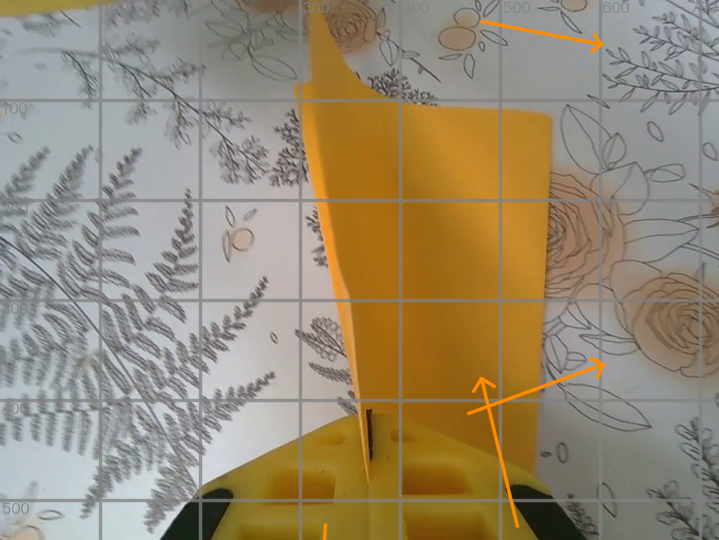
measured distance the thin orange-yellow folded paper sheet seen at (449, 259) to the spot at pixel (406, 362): 1.2 inches
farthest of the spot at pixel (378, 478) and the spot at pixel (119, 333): the spot at pixel (119, 333)
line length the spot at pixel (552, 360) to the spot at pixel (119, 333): 4.9 inches
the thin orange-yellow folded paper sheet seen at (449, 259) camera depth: 4.8 inches
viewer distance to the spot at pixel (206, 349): 5.0 inches
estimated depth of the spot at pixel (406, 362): 4.5 inches
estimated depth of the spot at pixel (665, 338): 4.4 inches
